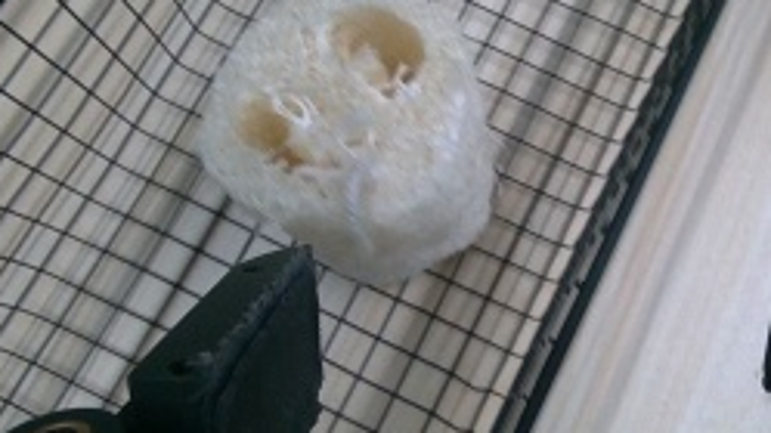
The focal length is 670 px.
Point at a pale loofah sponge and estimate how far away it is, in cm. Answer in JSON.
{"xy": [348, 140], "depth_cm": 13.7}
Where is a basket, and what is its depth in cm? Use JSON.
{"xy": [35, 236], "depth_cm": 21.2}
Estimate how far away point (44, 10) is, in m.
0.23
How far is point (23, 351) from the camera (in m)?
0.20
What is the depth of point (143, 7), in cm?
23.0
